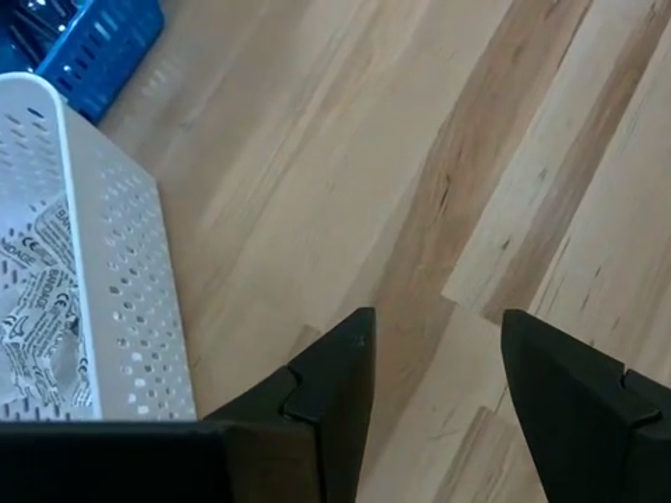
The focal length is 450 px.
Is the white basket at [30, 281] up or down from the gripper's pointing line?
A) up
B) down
B
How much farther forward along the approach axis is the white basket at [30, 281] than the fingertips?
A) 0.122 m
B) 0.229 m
A
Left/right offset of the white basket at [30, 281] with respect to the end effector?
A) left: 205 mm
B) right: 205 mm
A
